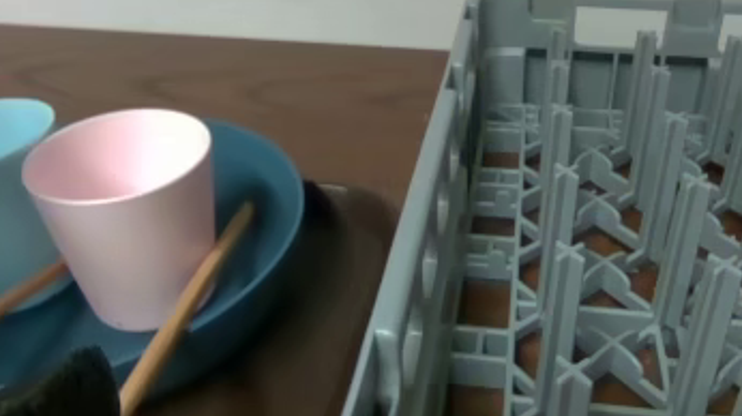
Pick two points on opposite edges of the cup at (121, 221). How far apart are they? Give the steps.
Actual span: about 6.8 cm
Edge pixels: (63, 252), (211, 175)
Span in pixels = sqrt((211 - 63)^2 + (252 - 175)^2) = 167 px
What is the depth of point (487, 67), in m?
0.476
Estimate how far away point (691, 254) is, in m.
0.296
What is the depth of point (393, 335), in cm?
19.6
